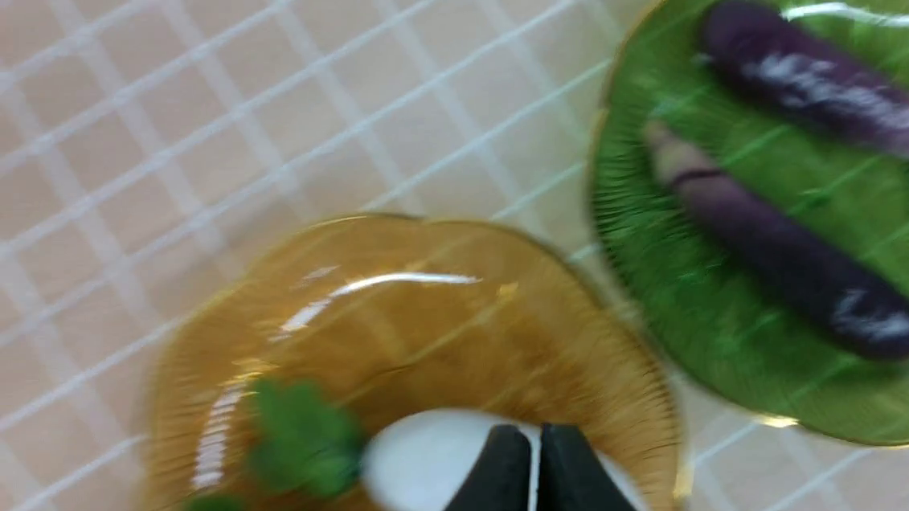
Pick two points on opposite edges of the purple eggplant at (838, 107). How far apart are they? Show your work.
Real span ≈ 3.6 cm
Opposite edges: (825, 131), (864, 64)
Span in pixels = √((864 - 825)² + (131 - 64)²) = 78 px
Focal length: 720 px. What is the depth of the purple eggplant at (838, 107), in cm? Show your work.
Depth = focal length × real span / span in pixels = 720 × 3.6 / 78 = 33.2 cm
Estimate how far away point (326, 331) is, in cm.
34.9
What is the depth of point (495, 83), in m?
0.388
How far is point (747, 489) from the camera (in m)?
0.362
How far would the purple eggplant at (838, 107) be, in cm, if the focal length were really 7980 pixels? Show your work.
Depth = focal length × real span / span in pixels = 7980 × 3.6 / 78 = 368.3 cm
